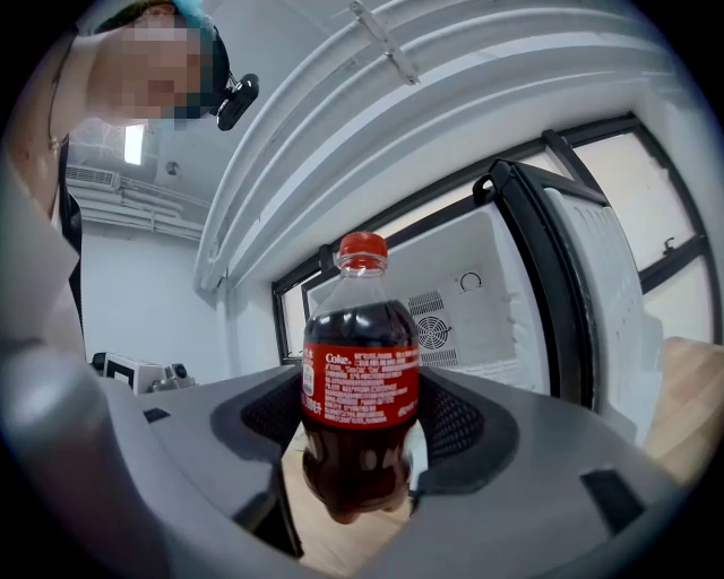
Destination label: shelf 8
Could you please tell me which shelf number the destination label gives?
The label gives shelf 8.
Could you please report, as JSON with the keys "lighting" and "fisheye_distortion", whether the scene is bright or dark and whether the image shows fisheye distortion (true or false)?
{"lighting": "bright", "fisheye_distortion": true}
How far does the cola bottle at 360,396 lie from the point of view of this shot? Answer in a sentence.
The cola bottle at 360,396 sits 6.1cm from the camera.
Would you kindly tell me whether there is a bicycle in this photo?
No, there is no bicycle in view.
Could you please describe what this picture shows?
A gripper holds a partly filled bottle of Coke with a red cap in front of an open, empty-looking fridge or freezer, while a person with a blurred face leans in at the upper left of a white room.
